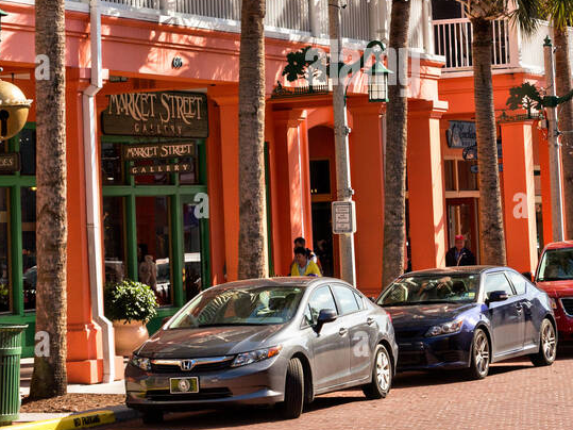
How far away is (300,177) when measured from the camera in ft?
93.5

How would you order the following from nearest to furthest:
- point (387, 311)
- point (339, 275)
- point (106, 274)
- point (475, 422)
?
1. point (475, 422)
2. point (387, 311)
3. point (106, 274)
4. point (339, 275)

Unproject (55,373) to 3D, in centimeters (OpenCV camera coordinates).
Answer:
(-275, 188, 1880)

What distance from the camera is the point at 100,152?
26.6 metres

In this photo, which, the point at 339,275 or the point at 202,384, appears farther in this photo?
the point at 339,275

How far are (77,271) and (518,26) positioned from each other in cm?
1436

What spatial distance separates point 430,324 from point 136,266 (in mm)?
7795

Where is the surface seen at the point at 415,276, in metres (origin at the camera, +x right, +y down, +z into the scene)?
(1.86, 0.88, 22.46)

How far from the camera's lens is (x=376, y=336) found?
1924cm

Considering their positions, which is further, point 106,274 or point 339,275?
point 339,275

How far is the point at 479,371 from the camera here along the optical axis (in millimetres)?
21055

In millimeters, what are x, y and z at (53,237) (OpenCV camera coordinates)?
(-2717, 261, 18301)

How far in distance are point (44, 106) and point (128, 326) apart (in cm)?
594

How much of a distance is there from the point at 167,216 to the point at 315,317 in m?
10.6

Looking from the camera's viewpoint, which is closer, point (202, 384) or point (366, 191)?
point (202, 384)

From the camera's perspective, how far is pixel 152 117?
2623 cm

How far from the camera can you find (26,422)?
1726 cm

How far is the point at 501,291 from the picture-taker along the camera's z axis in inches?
866

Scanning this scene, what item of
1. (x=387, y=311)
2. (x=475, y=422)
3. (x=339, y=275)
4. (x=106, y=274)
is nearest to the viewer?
(x=475, y=422)

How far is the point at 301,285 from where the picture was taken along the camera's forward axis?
1834 cm

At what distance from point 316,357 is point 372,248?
39.1 ft

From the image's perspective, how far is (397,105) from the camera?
25954 millimetres

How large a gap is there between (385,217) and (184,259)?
4546 millimetres
